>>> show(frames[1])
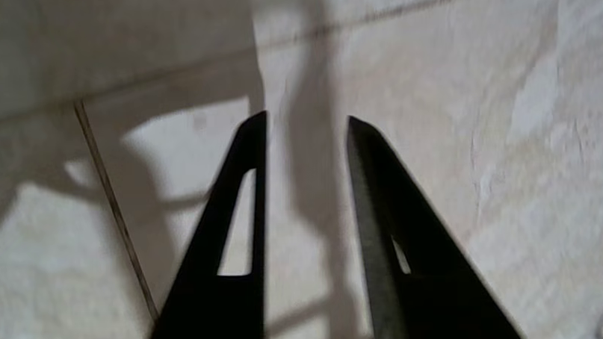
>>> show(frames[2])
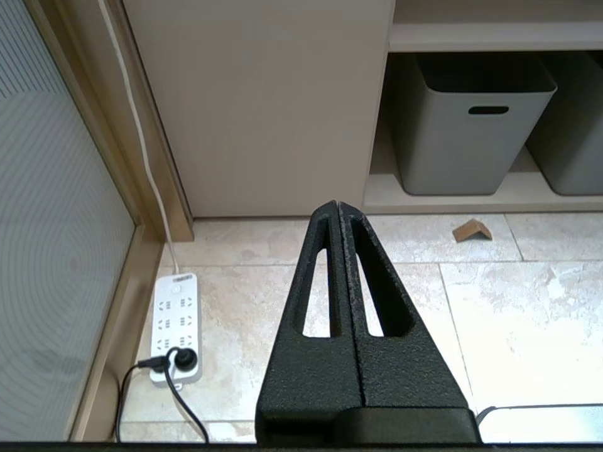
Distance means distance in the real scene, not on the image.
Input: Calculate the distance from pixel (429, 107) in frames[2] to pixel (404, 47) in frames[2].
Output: around 14 cm
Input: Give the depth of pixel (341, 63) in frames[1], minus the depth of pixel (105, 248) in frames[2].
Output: -49 cm
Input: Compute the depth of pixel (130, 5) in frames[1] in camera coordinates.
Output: around 17 cm
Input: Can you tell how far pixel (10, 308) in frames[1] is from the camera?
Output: around 20 cm
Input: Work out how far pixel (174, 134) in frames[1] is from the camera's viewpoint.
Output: around 20 cm
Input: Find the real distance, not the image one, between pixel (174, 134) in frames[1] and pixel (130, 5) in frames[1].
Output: around 6 cm
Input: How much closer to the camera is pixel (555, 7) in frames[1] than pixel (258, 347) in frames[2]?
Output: 53 cm
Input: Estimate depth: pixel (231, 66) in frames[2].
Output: around 69 cm
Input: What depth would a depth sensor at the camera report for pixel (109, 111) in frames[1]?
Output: around 19 cm
